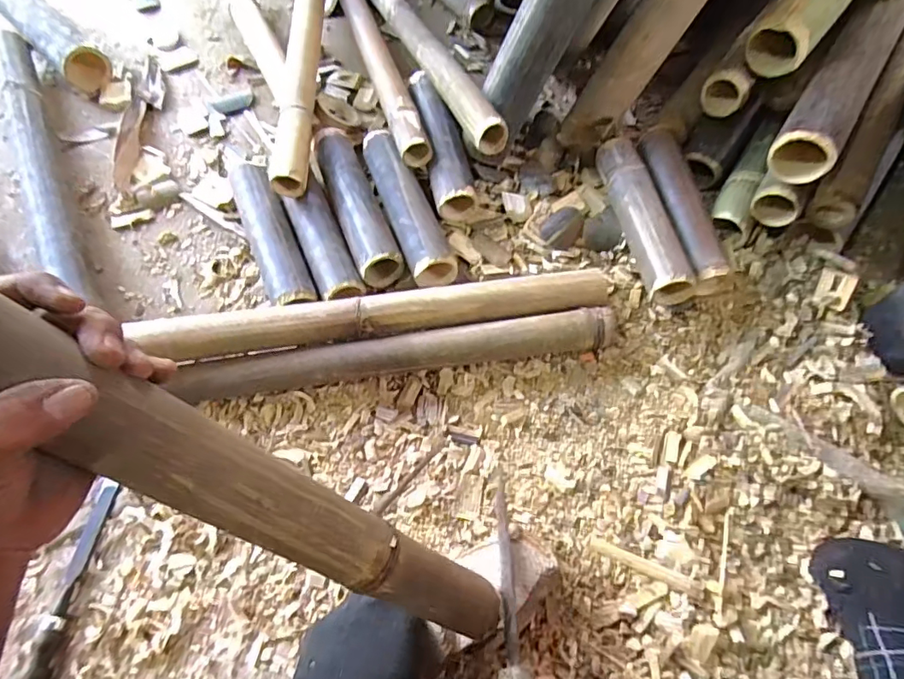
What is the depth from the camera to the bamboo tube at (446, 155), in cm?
77.5
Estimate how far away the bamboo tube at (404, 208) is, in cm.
71.0
